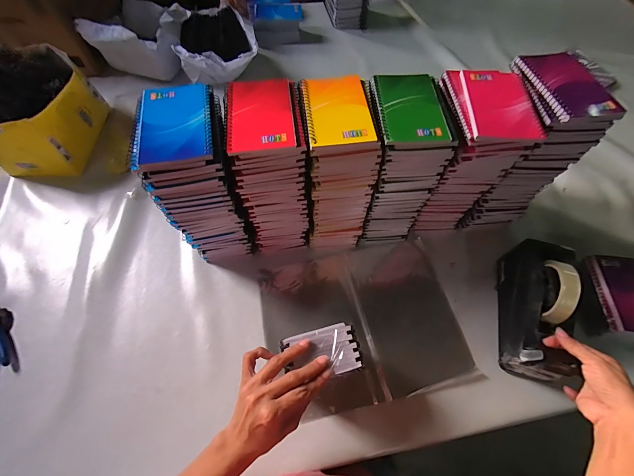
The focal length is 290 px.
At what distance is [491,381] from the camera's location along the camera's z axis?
0.463 metres

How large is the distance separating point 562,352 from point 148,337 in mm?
615

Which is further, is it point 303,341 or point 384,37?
point 384,37

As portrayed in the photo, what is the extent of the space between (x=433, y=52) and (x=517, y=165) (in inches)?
24.34

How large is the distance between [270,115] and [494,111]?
0.950 ft

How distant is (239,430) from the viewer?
314mm

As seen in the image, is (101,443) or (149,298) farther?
(149,298)

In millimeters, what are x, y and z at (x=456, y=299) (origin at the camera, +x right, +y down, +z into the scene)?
(252, 110, 529)

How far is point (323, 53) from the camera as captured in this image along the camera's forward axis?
84.6 cm

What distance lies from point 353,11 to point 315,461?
1.077 meters

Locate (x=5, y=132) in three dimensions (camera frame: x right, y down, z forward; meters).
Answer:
(-0.537, -0.182, 0.505)

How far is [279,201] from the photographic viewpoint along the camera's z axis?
434 millimetres

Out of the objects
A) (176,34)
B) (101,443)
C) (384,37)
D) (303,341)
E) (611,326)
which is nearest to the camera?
(303,341)

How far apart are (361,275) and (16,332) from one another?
63.1cm

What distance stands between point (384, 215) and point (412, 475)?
1.073 metres

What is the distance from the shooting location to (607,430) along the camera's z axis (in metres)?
0.318

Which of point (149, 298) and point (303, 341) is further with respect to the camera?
point (149, 298)

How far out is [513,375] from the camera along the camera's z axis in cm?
46.3

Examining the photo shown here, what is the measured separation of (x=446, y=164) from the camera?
1.303 ft

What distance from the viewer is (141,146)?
33.8cm

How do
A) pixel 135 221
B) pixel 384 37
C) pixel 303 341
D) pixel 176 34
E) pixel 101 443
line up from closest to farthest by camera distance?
pixel 303 341
pixel 101 443
pixel 135 221
pixel 176 34
pixel 384 37

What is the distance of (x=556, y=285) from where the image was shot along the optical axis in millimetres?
433

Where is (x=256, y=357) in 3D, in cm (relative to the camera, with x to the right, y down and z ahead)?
(-7.2, 14.3, 34.9)
